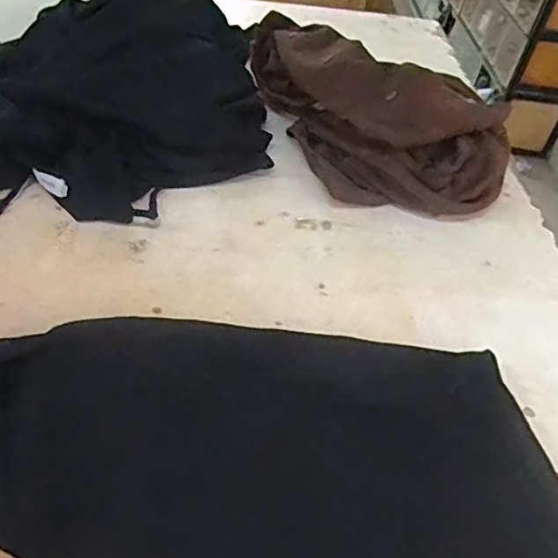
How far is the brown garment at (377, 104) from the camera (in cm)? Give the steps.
Edge pixels: (249, 63), (508, 167)
Real size: about 37.4 cm
Size in the image = sqrt((508 - 249)^2 + (167 - 63)^2) = 279 px
Focal length: about 590 px
Distance from the camera = focal length * real size / size in the image = 590 * 37.4 / 279 = 79.1 cm
